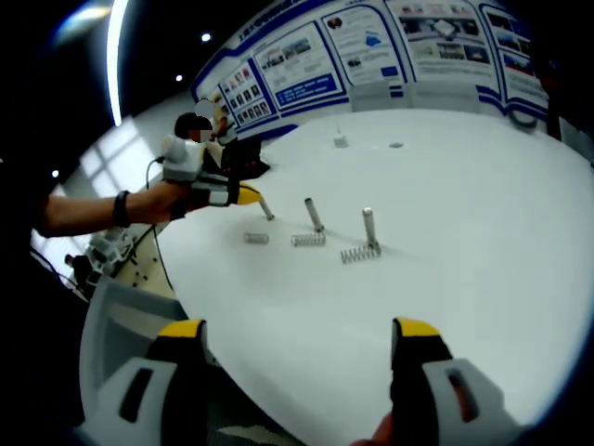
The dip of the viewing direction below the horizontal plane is 35°.
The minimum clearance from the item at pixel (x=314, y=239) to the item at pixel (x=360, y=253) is 38 mm.
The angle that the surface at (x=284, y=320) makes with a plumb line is 90°.
